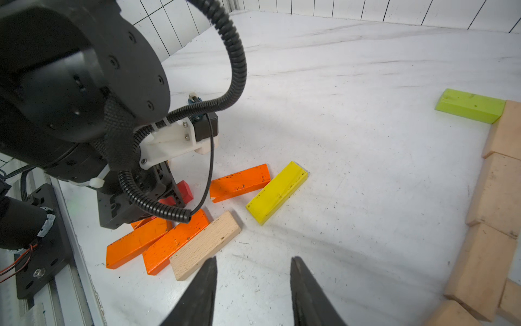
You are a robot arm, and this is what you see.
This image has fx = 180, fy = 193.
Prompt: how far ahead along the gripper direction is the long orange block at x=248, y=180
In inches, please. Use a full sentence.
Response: The axial distance from the jaws to the long orange block at x=248, y=180 is 6.3 inches.

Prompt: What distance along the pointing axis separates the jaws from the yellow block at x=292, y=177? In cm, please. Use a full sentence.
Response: Depth-wise, along the approach, the yellow block at x=292, y=177 lies in front of the fingers by 15.0 centimetres.

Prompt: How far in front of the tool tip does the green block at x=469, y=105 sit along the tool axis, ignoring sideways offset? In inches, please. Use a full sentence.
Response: The remaining forward travel before the fingers are even with the green block at x=469, y=105 is 7.4 inches.

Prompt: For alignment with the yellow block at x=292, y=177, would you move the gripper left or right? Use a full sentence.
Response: To center on the yellow block at x=292, y=177, the arm must translate right.

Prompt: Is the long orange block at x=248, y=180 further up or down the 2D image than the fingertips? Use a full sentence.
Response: In the 2D image, the long orange block at x=248, y=180 appears further up.

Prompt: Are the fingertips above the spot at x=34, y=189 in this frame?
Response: No.

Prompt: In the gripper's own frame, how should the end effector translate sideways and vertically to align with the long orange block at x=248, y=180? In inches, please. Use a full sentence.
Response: In gripper coordinates, pointing the fingers straight at the long orange block at x=248, y=180 calls for a shift of 0.3 inches to the left and 1.9 inches down.

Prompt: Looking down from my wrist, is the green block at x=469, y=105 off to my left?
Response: no

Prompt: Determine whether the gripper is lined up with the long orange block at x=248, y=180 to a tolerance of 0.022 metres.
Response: no

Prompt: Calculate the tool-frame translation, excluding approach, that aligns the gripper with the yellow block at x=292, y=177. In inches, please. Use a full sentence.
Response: The in-plane displacement from the gripper axis to the yellow block at x=292, y=177 amounts to 2.0 inches to the right and 1.5 inches down.

